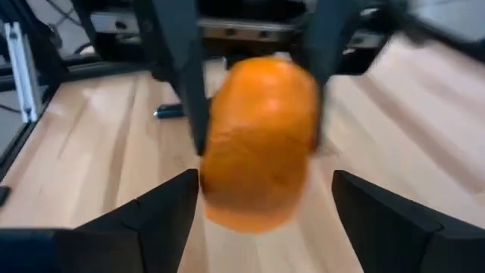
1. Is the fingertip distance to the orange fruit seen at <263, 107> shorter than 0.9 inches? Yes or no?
No.
